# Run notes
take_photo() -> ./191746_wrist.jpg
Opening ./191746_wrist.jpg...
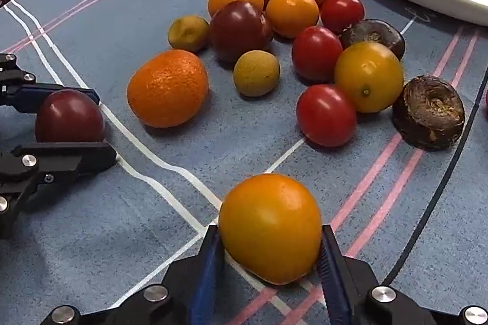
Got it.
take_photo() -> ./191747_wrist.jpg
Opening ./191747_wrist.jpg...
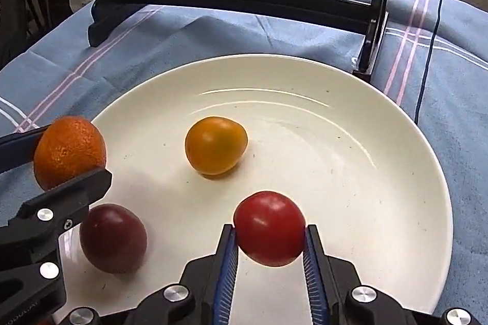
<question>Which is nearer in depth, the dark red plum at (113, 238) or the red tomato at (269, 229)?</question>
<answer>The red tomato.</answer>
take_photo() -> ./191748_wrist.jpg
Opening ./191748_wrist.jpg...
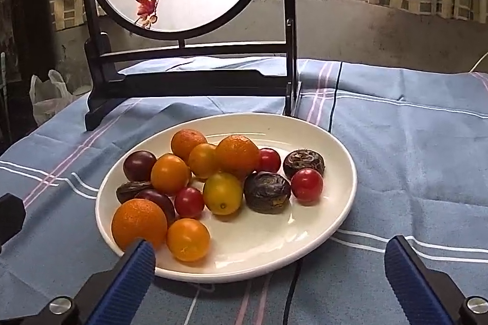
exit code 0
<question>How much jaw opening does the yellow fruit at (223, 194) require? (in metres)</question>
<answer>Roughly 0.036 m.</answer>
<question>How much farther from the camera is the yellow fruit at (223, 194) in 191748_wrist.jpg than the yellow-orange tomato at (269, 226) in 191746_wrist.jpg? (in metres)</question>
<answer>0.170 m.</answer>
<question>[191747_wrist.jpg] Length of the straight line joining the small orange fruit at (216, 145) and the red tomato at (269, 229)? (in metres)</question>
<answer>Roughly 0.094 m.</answer>
